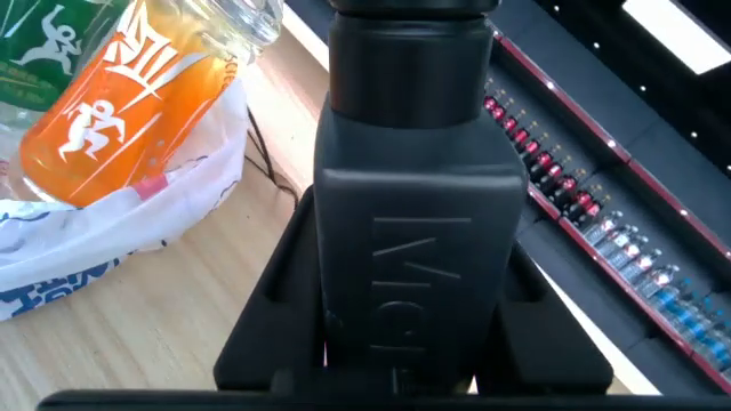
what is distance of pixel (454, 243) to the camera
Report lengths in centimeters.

about 6.2cm

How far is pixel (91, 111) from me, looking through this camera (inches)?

about 7.5in

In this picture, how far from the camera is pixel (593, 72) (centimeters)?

about 192.3cm

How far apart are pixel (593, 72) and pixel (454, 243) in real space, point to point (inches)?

about 91.3in

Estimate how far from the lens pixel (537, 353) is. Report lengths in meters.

about 0.068m

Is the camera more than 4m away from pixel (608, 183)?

no

